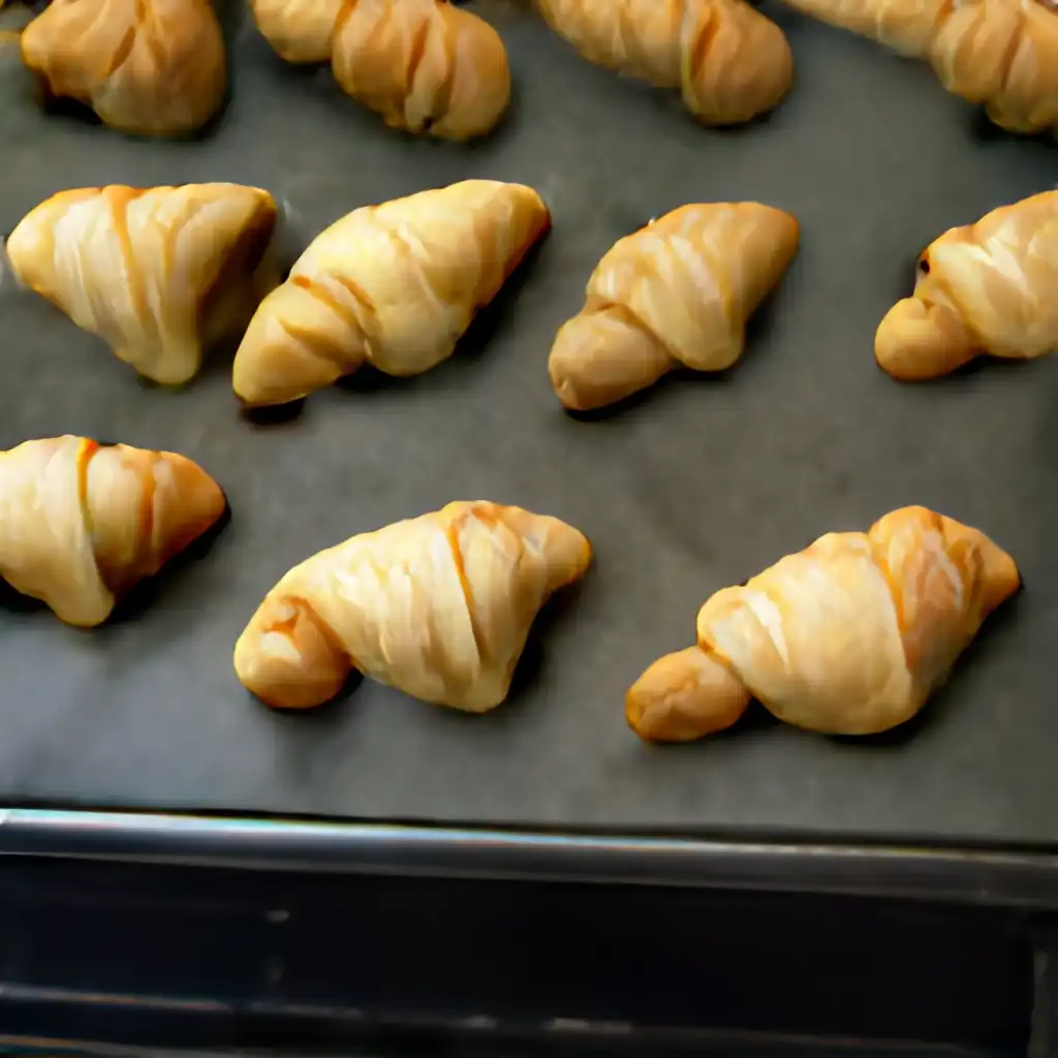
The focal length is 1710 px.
Input: How long does the croissant at 832,633 measure from end to end? Round it.
Output: 0.10 m
Input: Tell me if the croissant at 832,633 would slide into a 0.02 m opening without touching the sides.
Output: nope
Input: Depth to the croissant at 832,633, please. Round it.
Output: 0.43 m
